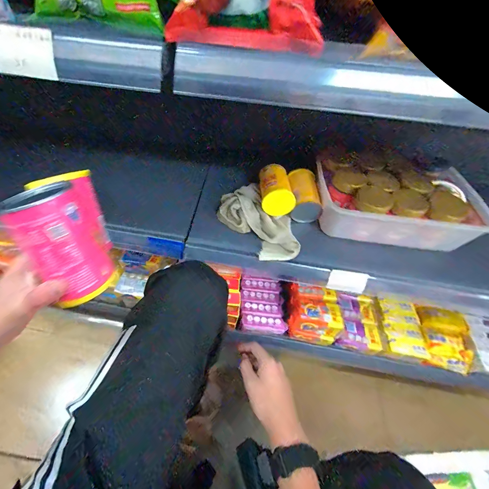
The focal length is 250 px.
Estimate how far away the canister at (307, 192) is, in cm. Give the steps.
Endpoints: (303, 168), (306, 223)
Actual size ≈ 12.8 cm
Size in the image = √((306 - 303)² + (223 - 168)²) = 55 px
Depth = focal length · actual size / size in the image = 250 · 12.8 / 55 = 58.2 cm
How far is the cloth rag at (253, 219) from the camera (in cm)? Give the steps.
Endpoints: (227, 193), (294, 258)
Actual size ≈ 20.6 cm
Size in the image = √((294 - 227)² + (258 - 193)²) = 93 px
Depth = focal length · actual size / size in the image = 250 · 20.6 / 93 = 55.4 cm
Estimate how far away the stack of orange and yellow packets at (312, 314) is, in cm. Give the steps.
Endpoints: (316, 286), (316, 344)
Actual size ≈ 16.1 cm
Size in the image = 344 - 286 = 58 px
Depth = focal length · actual size / size in the image = 250 · 16.1 / 58 = 69.4 cm
